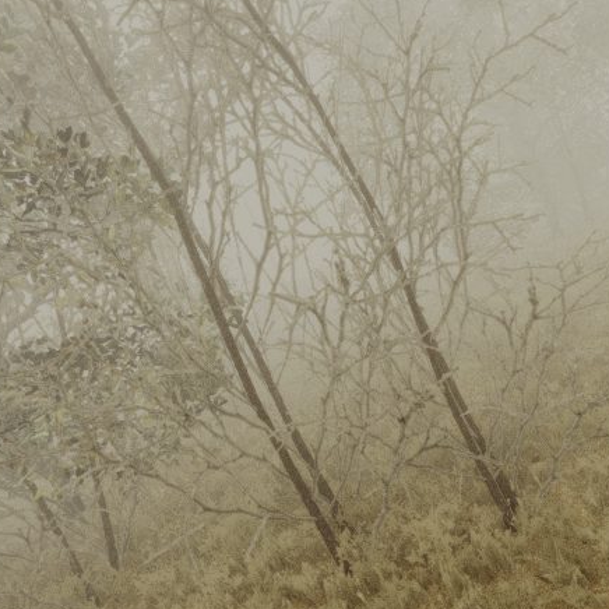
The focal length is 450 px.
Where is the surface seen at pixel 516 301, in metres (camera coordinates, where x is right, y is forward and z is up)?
(5.40, 11.62, 0.04)

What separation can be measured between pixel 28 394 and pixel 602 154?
20770mm

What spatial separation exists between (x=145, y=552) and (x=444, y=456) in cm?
493

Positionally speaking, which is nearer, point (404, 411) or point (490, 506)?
point (490, 506)

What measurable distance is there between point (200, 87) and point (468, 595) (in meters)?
6.39

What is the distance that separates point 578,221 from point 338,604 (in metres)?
17.5

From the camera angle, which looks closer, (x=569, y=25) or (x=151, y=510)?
(x=151, y=510)

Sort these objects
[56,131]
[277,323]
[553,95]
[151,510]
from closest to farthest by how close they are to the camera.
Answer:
[56,131]
[151,510]
[553,95]
[277,323]

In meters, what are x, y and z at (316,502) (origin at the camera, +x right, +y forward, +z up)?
(0.13, 4.99, -2.27)

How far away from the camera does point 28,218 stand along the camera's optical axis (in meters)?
5.31

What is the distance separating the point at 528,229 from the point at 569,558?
1381 centimetres

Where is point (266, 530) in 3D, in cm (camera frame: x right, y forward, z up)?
(-56, 629, -328)

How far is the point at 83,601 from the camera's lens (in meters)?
6.70

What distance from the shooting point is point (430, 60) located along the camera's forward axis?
180 inches

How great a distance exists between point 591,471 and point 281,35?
5476 millimetres

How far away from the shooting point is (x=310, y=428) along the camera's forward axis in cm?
921

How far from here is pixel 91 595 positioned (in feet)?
21.7

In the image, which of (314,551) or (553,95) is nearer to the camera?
(314,551)

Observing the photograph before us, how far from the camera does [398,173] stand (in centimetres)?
458

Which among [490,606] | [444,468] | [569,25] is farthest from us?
[569,25]

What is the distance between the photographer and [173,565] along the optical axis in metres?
6.53

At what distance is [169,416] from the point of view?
3.38m

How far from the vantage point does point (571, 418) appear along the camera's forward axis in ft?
17.4
